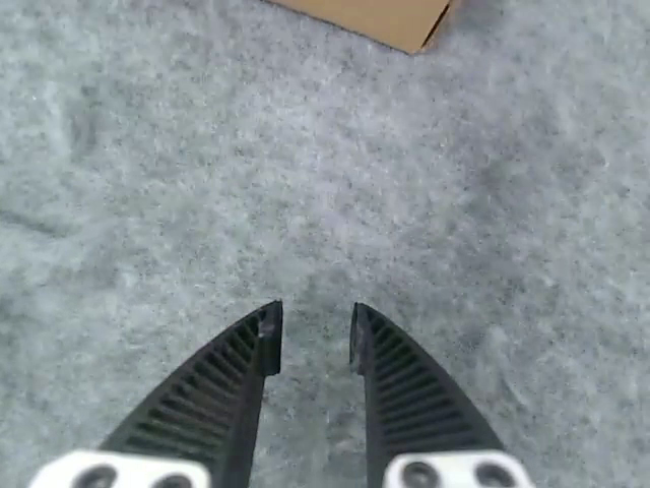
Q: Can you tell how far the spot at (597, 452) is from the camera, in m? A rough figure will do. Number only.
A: 0.15
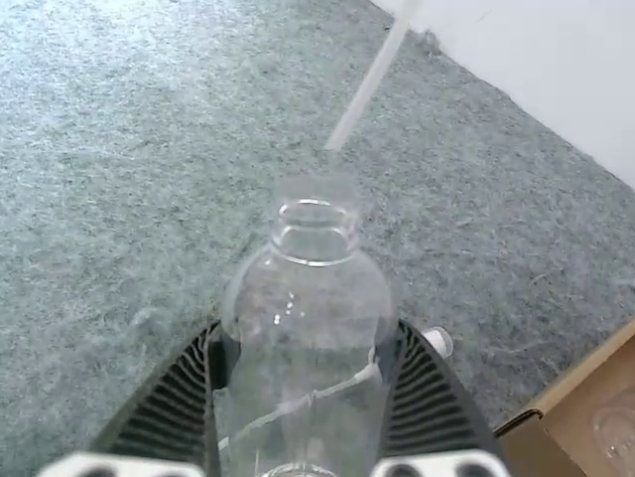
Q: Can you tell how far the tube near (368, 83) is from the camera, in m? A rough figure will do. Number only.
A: 0.37
